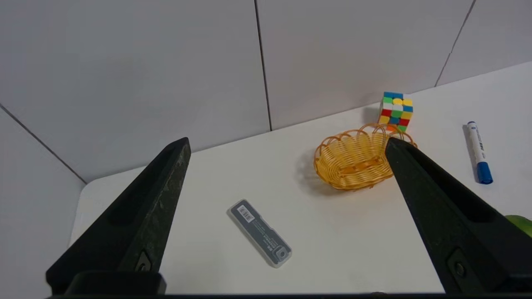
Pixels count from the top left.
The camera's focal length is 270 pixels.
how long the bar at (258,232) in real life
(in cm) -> It's 12.6 centimetres long.
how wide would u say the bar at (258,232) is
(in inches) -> Around 1.4 inches across.
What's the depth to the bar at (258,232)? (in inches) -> The depth is 16.7 inches.
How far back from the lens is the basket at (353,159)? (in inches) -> Estimated at 18.7 inches.
